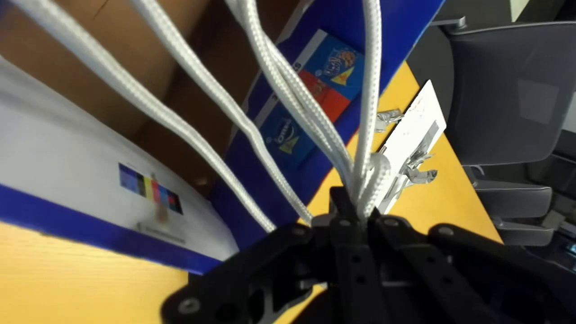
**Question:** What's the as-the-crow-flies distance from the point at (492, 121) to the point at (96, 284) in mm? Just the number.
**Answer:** 1046

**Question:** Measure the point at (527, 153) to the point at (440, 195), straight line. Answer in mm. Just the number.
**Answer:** 267

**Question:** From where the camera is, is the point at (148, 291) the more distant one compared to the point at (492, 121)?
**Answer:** Nope.

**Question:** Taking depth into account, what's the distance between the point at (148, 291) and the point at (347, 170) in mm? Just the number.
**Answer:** 403

